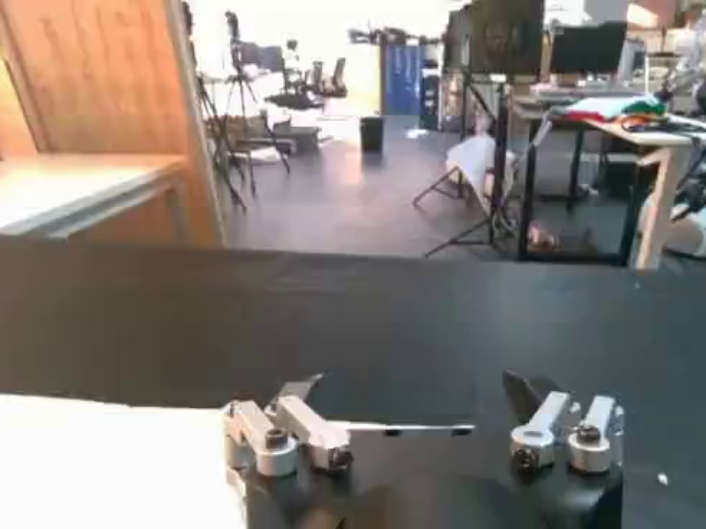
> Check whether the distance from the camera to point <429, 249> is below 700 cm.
yes
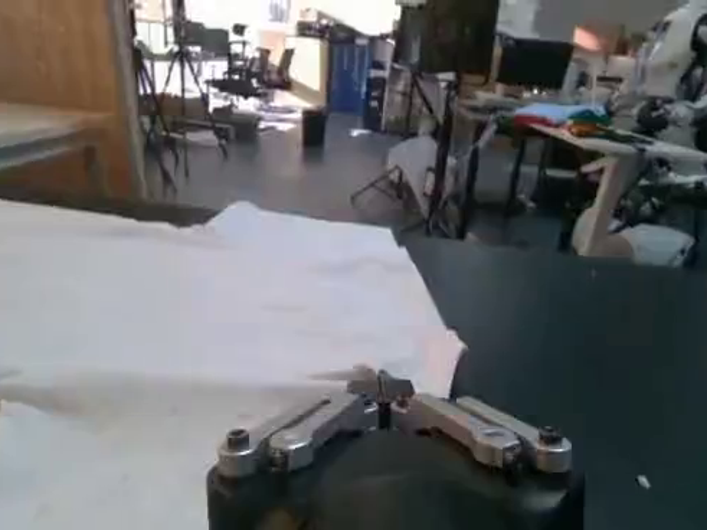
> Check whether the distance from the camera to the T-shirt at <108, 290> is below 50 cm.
yes
